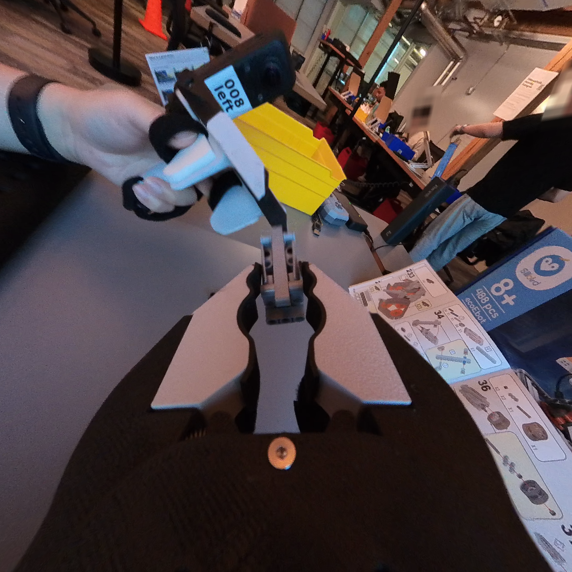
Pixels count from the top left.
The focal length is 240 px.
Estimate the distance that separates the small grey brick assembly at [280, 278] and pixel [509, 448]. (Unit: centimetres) Approx. 25.2 centimetres.
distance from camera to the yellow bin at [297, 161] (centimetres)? Approx. 41.4 centimetres.
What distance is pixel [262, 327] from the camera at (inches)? Approx. 10.6 inches.
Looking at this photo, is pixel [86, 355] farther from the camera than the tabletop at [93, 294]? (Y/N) N.
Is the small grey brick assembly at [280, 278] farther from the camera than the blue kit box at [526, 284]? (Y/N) N.
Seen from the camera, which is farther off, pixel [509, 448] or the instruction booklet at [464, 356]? The instruction booklet at [464, 356].
